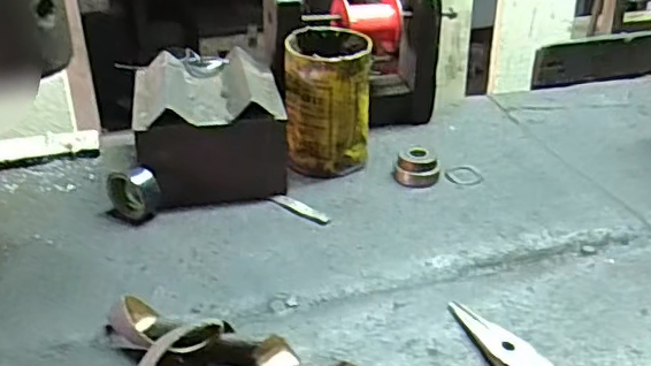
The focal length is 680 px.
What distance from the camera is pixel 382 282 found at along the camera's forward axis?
0.480 meters

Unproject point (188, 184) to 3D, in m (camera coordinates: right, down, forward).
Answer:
(-0.111, 0.001, 0.548)

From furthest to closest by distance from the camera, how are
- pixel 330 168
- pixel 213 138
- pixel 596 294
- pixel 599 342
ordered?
pixel 330 168
pixel 213 138
pixel 596 294
pixel 599 342

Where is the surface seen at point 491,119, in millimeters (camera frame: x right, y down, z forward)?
(177, -68, 719)

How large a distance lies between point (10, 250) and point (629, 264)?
46.1 centimetres

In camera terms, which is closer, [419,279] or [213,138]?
[419,279]

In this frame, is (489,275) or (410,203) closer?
(489,275)

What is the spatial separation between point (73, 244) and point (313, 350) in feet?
0.715

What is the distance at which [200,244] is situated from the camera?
1.690ft

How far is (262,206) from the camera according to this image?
1.836 feet

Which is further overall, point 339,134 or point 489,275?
point 339,134

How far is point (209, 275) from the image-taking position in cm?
48.3

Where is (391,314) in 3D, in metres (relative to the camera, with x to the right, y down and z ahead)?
(0.044, 0.088, 0.450)

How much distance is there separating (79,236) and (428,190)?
0.947ft

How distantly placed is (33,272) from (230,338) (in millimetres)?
181

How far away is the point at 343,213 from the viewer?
0.554 m

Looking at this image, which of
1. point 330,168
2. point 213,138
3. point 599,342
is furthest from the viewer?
point 330,168

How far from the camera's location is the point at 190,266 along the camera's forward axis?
49.2 centimetres

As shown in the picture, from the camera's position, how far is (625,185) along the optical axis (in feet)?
1.977

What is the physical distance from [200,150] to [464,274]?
0.225 metres

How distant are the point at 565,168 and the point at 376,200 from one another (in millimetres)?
191

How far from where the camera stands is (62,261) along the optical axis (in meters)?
0.499

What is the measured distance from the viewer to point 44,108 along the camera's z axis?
0.755m
